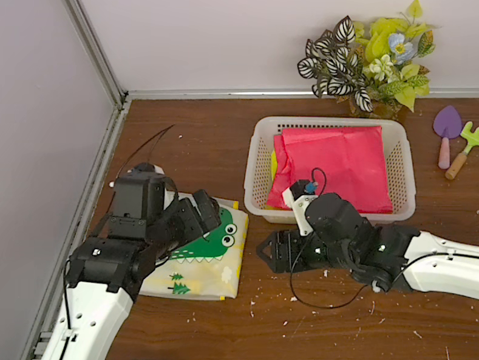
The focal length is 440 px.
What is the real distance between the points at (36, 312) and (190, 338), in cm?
35.0
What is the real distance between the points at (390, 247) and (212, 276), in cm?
42.8
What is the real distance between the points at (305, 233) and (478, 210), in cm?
48.4
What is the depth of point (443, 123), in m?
1.162
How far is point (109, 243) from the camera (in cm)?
53.4
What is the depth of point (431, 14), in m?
1.048
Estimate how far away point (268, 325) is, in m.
0.847
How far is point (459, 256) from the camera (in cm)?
53.3
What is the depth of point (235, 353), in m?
0.820
